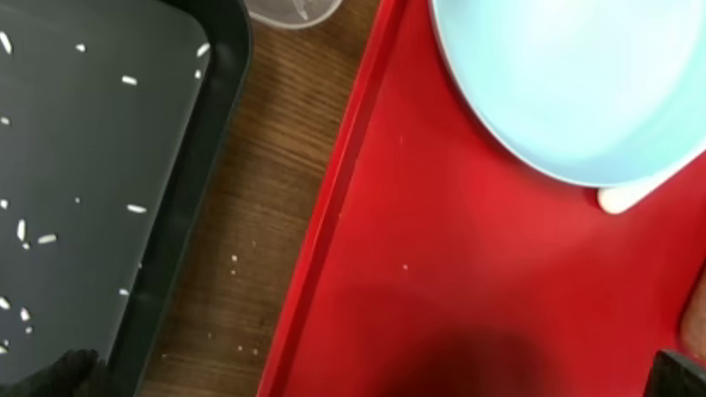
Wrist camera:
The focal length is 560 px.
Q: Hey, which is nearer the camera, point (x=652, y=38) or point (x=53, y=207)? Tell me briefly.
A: Comparing how far point (x=652, y=38) and point (x=53, y=207) are from the camera, the nearer is point (x=53, y=207).
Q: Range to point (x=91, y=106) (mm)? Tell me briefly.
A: The camera is separated from point (x=91, y=106) by 197 mm.
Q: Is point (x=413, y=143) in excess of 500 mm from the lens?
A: No
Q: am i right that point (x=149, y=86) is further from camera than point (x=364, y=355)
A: No
